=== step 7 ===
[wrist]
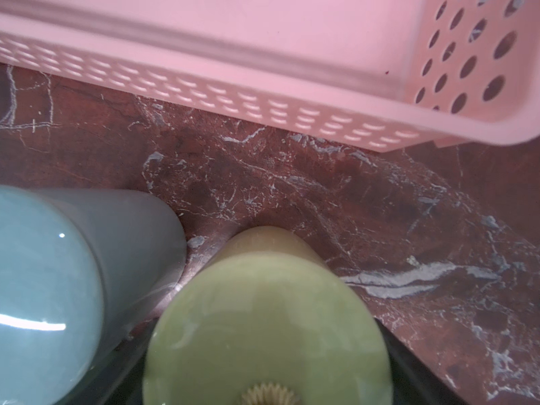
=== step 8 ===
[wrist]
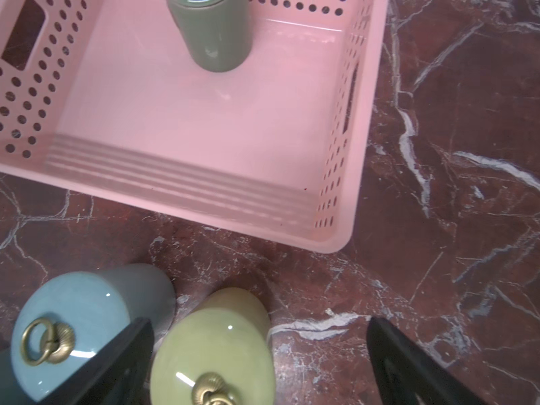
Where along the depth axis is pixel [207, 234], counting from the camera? ~24.4 centimeters.
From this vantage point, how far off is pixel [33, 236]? ~24.1 centimeters.
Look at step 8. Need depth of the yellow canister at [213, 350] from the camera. ~14.2 centimeters.
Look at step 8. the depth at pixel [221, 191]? ~24.8 centimeters.
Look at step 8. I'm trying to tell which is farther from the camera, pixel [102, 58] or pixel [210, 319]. Pixel [102, 58].
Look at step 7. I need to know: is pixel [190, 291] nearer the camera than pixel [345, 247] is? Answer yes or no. Yes.
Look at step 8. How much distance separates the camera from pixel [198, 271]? ~23.8 centimeters.
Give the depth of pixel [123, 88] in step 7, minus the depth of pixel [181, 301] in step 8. -8.4 centimeters.
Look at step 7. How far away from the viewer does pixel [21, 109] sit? ~16.2 centimeters.
